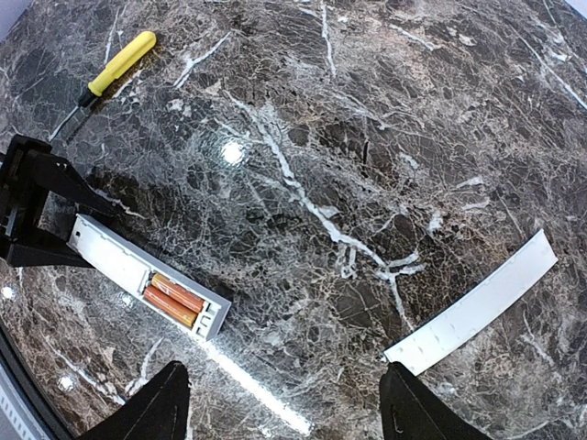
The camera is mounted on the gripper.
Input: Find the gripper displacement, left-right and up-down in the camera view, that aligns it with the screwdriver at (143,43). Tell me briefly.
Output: Translate 13.6cm left and 13.4cm up.
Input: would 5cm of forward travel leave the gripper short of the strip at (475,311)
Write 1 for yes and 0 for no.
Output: 1
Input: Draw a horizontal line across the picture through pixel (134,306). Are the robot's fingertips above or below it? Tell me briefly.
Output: The robot's fingertips appear below pixel (134,306) in the picture.
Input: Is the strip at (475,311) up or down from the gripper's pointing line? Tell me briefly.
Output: It's down in the gripper's frame.
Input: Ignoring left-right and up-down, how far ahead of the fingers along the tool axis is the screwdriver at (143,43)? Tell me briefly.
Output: 23.3cm.
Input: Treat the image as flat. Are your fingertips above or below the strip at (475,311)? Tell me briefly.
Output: The fingertips appear below the strip at (475,311) in the image.
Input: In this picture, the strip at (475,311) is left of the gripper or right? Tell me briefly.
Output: The strip at (475,311)? right.
